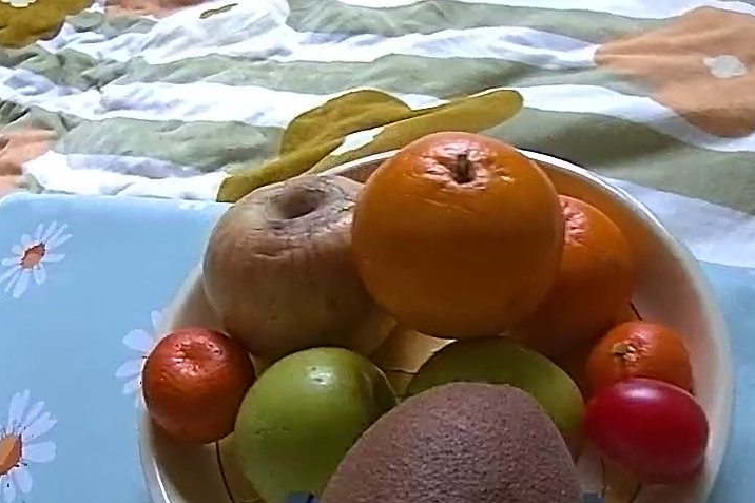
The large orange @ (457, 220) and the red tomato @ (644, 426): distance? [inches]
Approximately 2.9 in.

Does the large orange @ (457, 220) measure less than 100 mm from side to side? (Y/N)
Y.

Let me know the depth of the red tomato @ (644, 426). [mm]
Approximately 167 mm.

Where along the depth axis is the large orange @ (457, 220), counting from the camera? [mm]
Approximately 159 mm.

